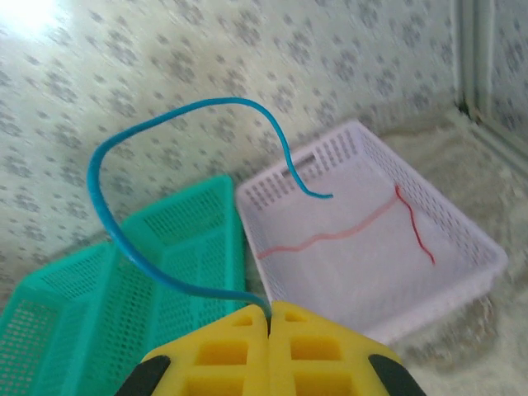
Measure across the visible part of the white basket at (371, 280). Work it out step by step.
True span ≈ 34.0 cm
Opposite edges: (269, 169), (436, 318)
Span in pixels = √((436 − 269)² + (318 − 169)²) = 224 px
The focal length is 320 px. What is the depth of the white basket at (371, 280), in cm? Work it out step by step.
Distance = focal length × true span / span in pixels = 320 × 34.0 / 224 = 48.6 cm
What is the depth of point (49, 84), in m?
0.48
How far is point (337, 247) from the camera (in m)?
0.51
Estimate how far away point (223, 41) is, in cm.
47.9
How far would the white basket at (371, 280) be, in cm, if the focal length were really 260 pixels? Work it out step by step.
Distance = focal length × true span / span in pixels = 260 × 34.0 / 224 = 39.5 cm
